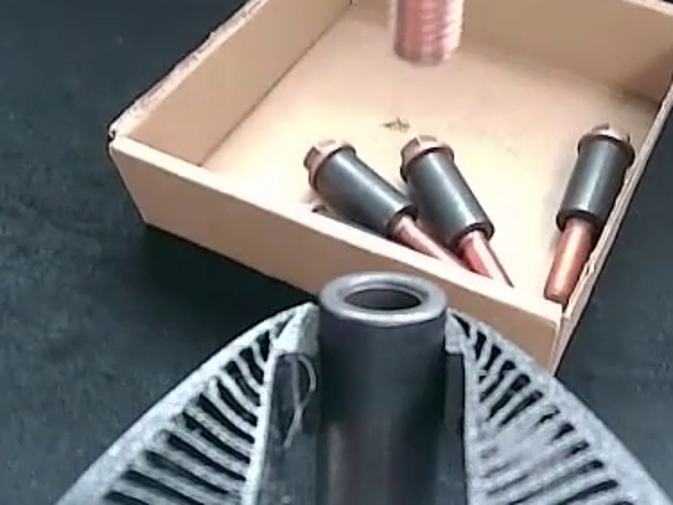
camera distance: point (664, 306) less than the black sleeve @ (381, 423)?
no

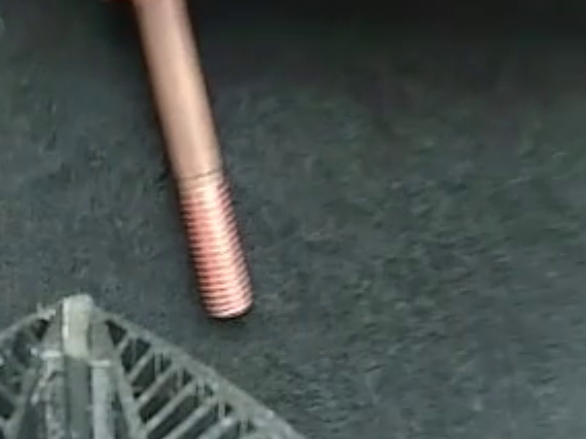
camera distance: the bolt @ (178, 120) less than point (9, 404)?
no

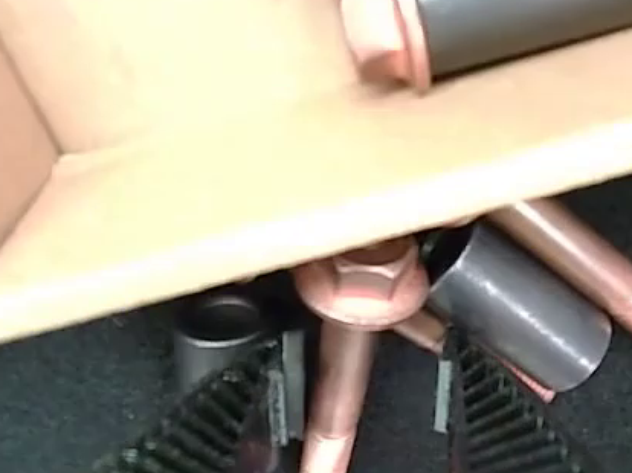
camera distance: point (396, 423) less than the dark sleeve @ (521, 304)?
no

